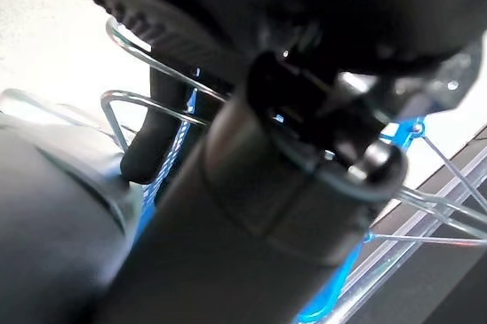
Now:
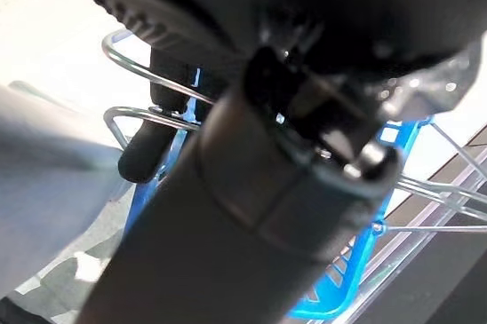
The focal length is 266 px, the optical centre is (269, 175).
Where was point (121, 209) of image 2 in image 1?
hidden
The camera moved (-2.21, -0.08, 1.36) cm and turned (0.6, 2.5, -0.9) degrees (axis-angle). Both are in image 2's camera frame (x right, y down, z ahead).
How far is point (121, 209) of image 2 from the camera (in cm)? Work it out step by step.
Match in image 1: hidden, so can't triangulate
Depth ≈ 48.1 cm
